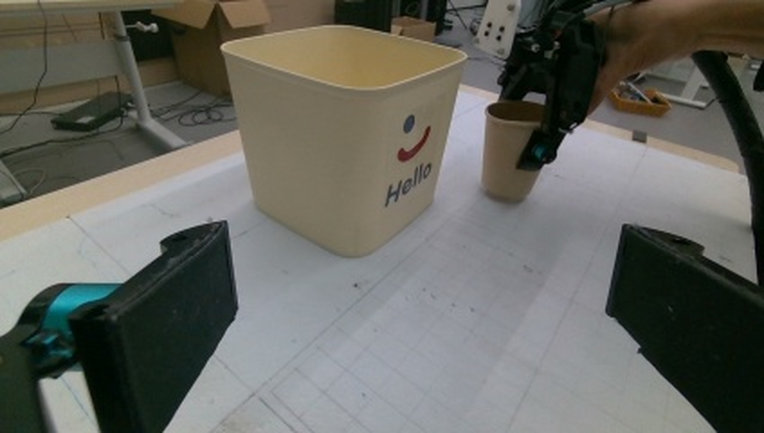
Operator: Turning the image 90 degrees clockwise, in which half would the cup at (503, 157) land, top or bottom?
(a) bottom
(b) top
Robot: a
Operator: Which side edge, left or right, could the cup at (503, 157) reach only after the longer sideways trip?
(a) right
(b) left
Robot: b
